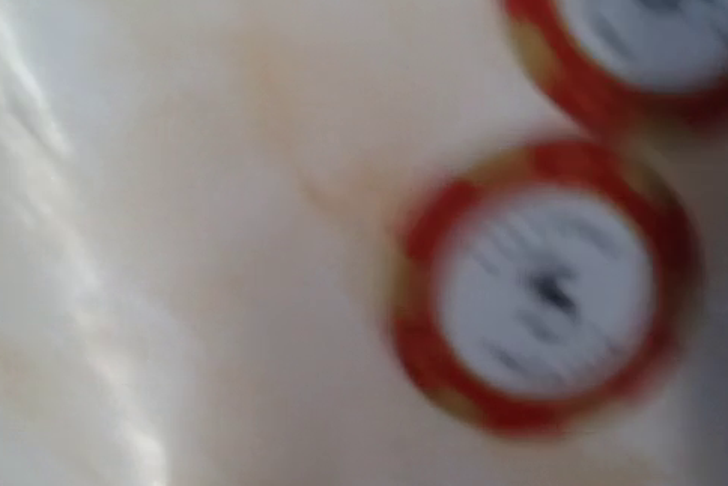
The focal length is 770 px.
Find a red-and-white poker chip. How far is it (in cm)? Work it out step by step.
Pixel: (549, 267)
Endpoints: (400, 358), (686, 215)
Apparent span = sqrt((686 - 400)^2 + (358 - 215)^2) = 320 px
True span: about 4.0 cm
Depth = focal length * true span / apparent span = 770 * 4.0 / 320 = 9.6 cm
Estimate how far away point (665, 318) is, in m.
0.094
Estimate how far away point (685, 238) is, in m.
0.091
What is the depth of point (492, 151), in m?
0.088
